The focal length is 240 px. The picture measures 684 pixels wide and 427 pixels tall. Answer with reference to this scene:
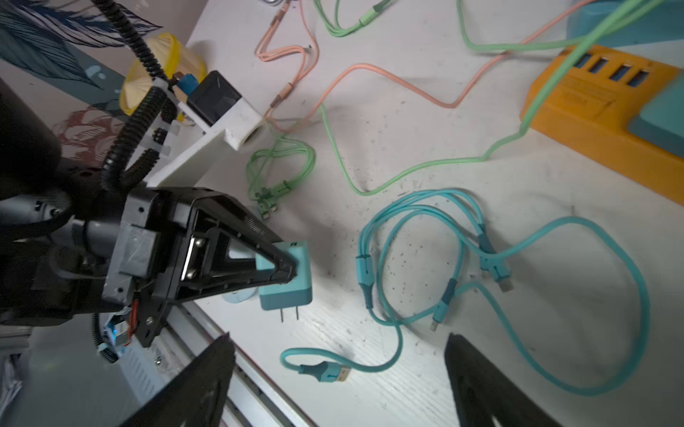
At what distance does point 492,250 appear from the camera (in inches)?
6.67

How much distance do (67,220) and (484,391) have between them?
0.24 m

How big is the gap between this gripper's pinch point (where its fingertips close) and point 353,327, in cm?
13.1

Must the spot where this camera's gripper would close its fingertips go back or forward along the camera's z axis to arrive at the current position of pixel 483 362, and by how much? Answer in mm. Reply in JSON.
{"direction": "back", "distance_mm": 19}

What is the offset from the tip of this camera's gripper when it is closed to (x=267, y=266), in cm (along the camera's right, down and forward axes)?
(-5.5, -1.2, 8.5)

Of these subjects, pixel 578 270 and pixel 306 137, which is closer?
pixel 578 270

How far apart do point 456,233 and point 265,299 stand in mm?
159

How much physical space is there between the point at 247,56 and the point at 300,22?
111mm

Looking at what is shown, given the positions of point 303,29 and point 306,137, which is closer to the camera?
point 306,137

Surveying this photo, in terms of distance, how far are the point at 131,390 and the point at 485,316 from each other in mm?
438

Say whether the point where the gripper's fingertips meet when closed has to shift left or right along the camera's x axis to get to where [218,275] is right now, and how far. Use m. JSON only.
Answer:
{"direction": "left", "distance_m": 0.089}

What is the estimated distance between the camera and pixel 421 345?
190 millimetres

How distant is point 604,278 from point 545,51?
0.18m

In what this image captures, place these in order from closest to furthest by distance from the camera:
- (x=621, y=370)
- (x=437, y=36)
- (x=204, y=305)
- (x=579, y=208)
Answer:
(x=621, y=370), (x=579, y=208), (x=437, y=36), (x=204, y=305)

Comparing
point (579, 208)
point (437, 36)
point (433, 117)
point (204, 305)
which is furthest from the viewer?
point (204, 305)

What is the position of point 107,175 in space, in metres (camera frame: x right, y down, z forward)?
(-0.136, -0.019, 0.139)

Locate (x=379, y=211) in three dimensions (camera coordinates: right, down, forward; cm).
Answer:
(3.9, 0.1, 23.5)

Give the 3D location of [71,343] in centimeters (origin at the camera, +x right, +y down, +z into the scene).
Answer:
(-47.0, 21.8, 41.9)

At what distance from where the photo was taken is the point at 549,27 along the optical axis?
209 mm

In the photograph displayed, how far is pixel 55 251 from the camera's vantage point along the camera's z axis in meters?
0.16

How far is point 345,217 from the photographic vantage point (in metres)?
0.25

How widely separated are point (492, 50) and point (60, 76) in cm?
73.0

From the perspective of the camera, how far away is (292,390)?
226mm

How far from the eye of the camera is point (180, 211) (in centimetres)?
15.2

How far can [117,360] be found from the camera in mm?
350

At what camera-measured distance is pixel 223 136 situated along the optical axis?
0.566 ft

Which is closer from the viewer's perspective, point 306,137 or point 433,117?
point 433,117
